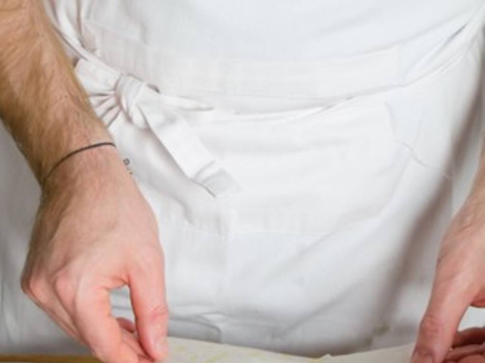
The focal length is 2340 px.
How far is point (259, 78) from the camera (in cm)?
180.0
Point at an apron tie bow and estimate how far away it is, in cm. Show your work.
Position in the image: (156, 121)
Endpoints: (79, 60), (239, 189)
Apparent size = √((239 - 79)² + (189 - 60)²) = 206 px
Actual size ≈ 16.0 cm
Depth = focal length × actual size / apparent size = 2340 × 16.0 / 206 = 181.7 cm
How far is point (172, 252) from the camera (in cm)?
186.1
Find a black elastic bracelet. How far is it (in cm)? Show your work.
Position in the image: (74, 153)
Endpoints: (41, 181), (113, 142)
Apparent size = √((113 - 41)² + (181 - 142)²) = 82 px
Actual size ≈ 6.0 cm
Depth = focal length × actual size / apparent size = 2340 × 6.0 / 82 = 171.2 cm
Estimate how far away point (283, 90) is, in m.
1.80
